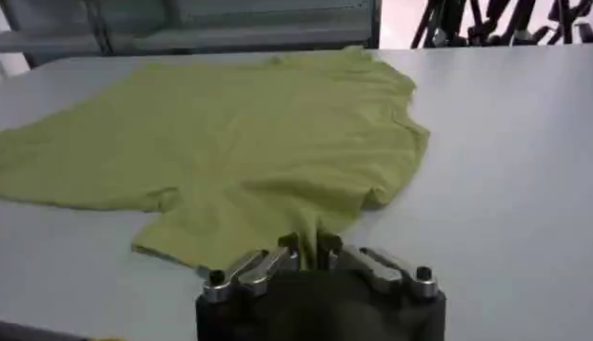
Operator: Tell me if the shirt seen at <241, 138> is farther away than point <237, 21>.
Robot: No
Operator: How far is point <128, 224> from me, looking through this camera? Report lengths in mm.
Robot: Somewhere near 265 mm.
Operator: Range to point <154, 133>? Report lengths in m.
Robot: The depth is 0.399 m.
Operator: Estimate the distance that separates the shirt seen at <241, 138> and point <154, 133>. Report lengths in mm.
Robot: Around 118 mm.
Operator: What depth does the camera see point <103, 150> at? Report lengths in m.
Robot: Maybe 0.377 m.
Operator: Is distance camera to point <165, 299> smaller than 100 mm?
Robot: No
